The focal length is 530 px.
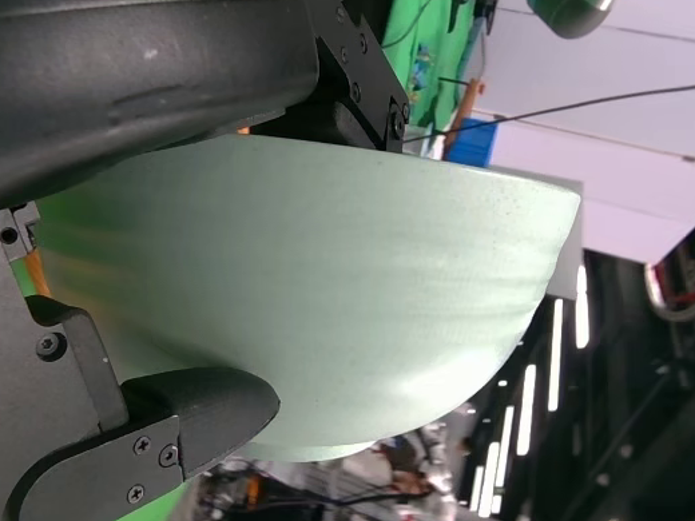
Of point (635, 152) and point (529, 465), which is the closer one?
point (635, 152)

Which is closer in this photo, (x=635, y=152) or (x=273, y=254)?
(x=273, y=254)

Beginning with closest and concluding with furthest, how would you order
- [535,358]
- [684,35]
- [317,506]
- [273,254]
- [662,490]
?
1. [273,254]
2. [684,35]
3. [317,506]
4. [662,490]
5. [535,358]

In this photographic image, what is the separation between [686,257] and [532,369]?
188.4 cm

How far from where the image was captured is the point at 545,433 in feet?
18.047

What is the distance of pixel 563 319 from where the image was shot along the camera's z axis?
5.442m

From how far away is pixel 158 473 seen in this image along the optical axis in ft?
0.271

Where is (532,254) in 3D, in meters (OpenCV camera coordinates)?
(0.043, -0.001, 0.124)

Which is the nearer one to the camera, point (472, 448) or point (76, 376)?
point (76, 376)

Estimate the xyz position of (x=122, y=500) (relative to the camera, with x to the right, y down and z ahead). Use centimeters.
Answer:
(-3.4, 3.6, 7.9)

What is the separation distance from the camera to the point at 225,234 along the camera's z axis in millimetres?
101

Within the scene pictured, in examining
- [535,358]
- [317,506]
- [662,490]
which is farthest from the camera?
[535,358]

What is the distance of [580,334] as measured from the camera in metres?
5.372

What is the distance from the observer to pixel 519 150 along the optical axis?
6.919 ft

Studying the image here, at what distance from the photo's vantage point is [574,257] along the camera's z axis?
1.380 meters

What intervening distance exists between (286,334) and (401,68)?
32.27 inches

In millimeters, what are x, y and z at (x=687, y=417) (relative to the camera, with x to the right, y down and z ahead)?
(2937, 1354, 4625)

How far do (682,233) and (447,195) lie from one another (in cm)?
246.5

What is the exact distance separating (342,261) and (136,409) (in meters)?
0.045

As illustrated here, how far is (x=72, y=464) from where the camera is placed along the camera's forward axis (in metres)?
0.071

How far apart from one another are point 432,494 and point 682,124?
6.281 ft

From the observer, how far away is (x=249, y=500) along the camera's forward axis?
2869mm

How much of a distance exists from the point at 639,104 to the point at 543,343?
399.6 cm
